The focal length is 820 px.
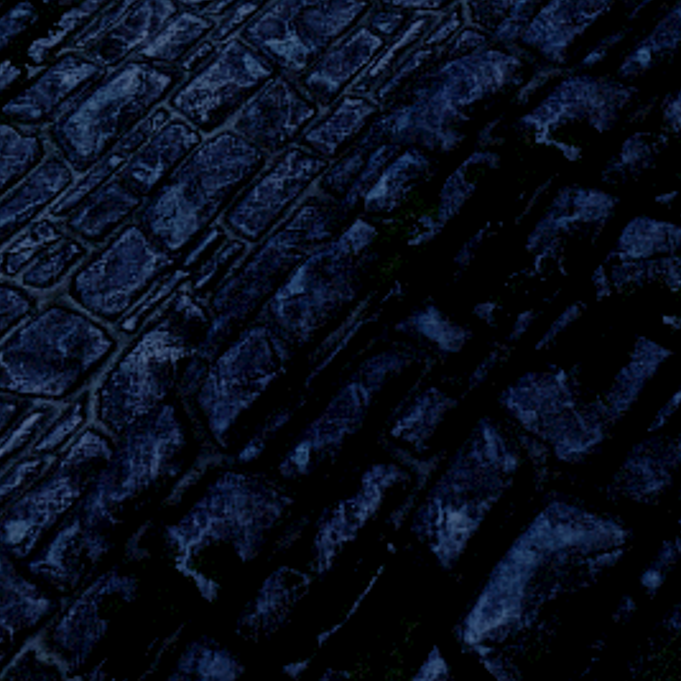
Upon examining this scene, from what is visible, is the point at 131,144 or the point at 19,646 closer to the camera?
the point at 19,646

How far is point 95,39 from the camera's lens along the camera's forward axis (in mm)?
5574

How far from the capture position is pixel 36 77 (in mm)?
5455

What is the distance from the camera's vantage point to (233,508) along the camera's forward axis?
3.87 m

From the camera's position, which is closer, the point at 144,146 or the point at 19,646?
the point at 19,646

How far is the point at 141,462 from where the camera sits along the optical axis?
4.13 m

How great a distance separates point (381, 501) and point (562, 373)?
3.44ft

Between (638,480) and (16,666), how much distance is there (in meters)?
3.01

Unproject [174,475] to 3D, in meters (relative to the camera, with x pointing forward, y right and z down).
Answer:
(4.07, -0.83, 0.68)

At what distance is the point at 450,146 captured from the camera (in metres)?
4.61

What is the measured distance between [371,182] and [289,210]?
1.71 ft

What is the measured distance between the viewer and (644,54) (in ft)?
15.1

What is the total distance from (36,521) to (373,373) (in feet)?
6.20

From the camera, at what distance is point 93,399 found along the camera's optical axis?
443 centimetres

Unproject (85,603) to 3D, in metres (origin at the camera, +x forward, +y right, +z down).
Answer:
(3.96, -1.25, 1.29)

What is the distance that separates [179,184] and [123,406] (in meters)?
1.46

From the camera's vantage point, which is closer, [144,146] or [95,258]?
[95,258]

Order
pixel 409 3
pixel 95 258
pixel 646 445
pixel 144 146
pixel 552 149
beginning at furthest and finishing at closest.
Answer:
pixel 409 3 → pixel 144 146 → pixel 95 258 → pixel 552 149 → pixel 646 445

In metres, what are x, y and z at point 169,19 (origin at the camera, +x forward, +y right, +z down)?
(5.62, -1.16, -2.18)

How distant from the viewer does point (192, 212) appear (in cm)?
492

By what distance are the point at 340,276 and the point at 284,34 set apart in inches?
82.9

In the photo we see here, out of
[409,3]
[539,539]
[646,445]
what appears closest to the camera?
[539,539]

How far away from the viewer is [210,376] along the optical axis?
427 centimetres
